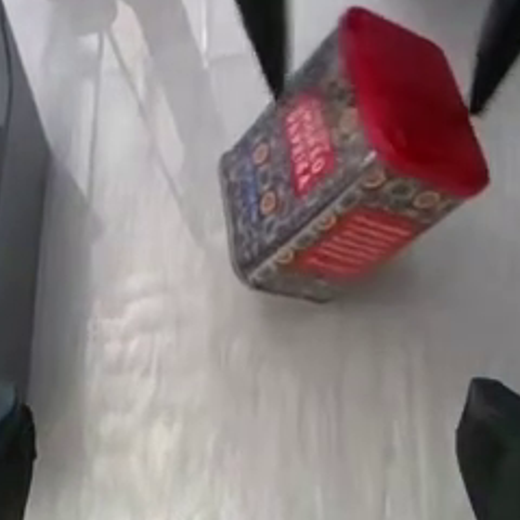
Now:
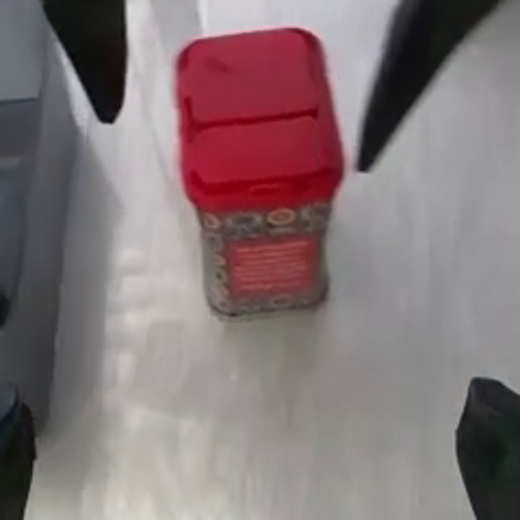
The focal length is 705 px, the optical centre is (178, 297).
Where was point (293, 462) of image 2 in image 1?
[260, 461]
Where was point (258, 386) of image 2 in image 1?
[226, 390]
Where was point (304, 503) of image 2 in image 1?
[271, 501]
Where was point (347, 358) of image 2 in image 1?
[311, 359]
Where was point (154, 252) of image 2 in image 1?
[125, 265]
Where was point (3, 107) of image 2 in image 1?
out of view
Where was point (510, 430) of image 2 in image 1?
on the gripper
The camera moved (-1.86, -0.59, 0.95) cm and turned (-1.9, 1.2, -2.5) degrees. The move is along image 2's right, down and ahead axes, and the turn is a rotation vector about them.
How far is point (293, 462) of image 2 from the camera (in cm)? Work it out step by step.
In image 1: (260, 461)
Lens distortion: small
Corrected for the turn = (260, 461) rotated by (1.9, -1.2, 2.5) degrees = (238, 439)
Shift in x = 238 − 293 = -55 px
Pixels from centre = 238 − 178 = 60 px
Depth = (focal length × move right − pixels from centre × move ahead) / shift = (705 × (-1.86) − 60 × 0.95) / (-55) = (-1311.3 − 57) / (-55) = -1368.3 / (-55) = 24.9 cm
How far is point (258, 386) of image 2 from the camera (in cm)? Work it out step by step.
In image 1: (226, 390)
Lens distortion: small
Corrected for the turn = (226, 390) rotated by (1.9, -1.2, 2.5) degrees = (207, 368)
Shift in x = 207 − 258 = -51 px
Pixels from centre = 207 − 178 = 29 px
Depth = (focal length × move right − pixels from centre × move ahead) / shift = (705 × (-1.86) − 29 × 0.95) / (-51) = (-1311.3 − 27.55) / (-51) = -1338.85 / (-51) = 26.3 cm
